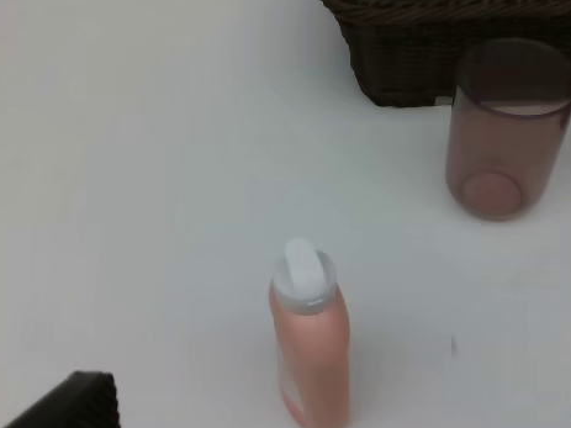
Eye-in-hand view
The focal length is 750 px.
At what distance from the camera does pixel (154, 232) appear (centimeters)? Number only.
47.7
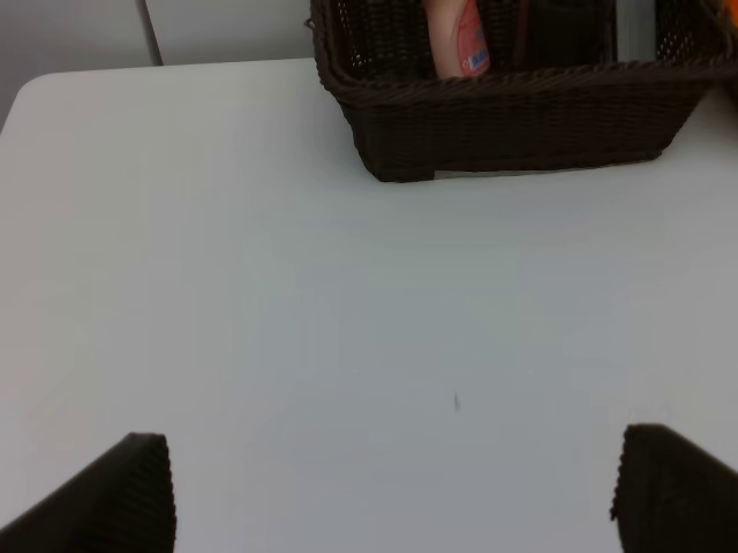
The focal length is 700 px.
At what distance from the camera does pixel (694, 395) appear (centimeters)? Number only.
41.4
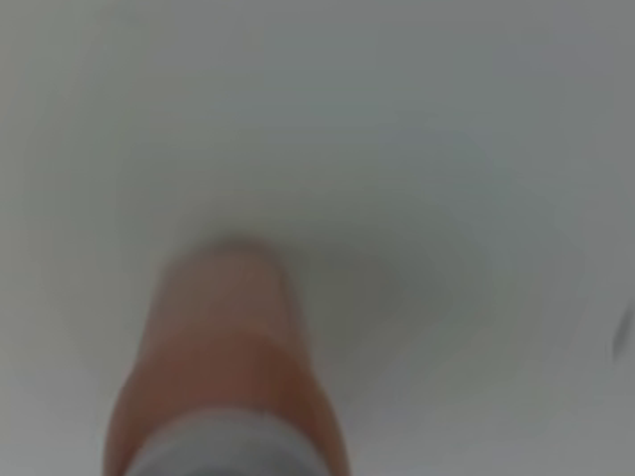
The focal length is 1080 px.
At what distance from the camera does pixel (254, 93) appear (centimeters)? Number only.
22.7
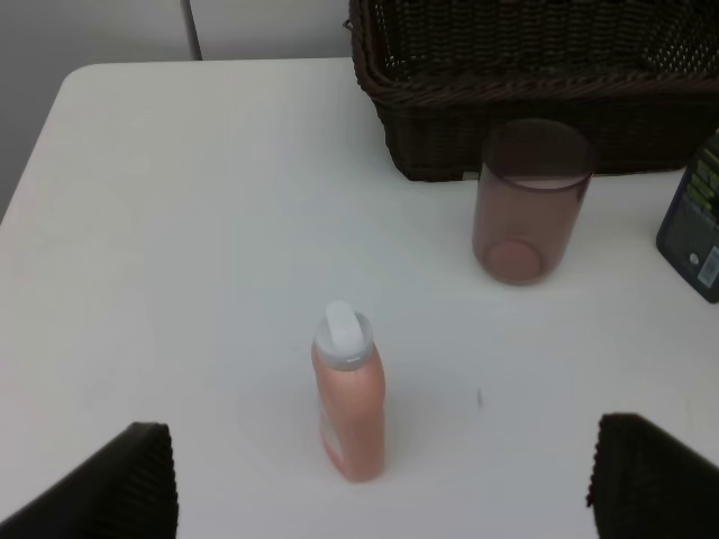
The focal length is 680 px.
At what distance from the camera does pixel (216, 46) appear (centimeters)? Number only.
67.4
